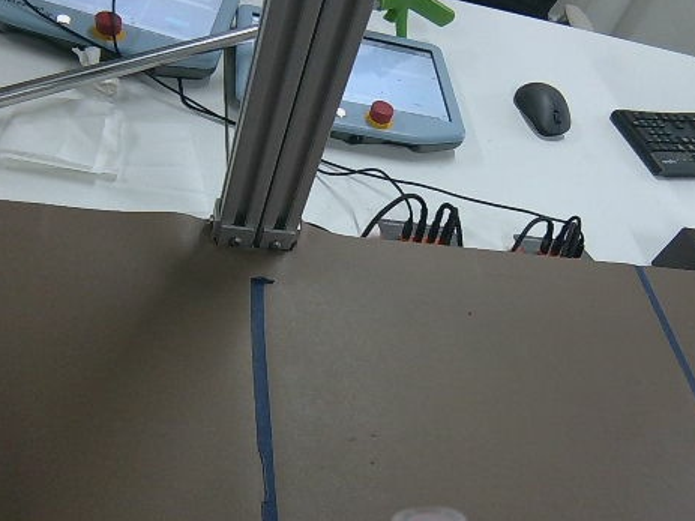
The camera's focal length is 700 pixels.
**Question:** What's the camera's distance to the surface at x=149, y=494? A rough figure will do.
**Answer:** approx. 426 mm

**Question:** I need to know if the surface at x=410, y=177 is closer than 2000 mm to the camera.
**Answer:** yes

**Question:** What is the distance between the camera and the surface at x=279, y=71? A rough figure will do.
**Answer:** approx. 451 mm

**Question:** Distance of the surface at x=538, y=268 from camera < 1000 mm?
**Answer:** yes

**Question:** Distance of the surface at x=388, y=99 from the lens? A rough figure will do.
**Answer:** approx. 913 mm

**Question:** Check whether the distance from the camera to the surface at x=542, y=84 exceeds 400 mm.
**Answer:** yes

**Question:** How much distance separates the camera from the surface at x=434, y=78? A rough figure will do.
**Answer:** approx. 980 mm

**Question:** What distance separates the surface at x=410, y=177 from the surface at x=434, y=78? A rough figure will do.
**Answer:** approx. 197 mm

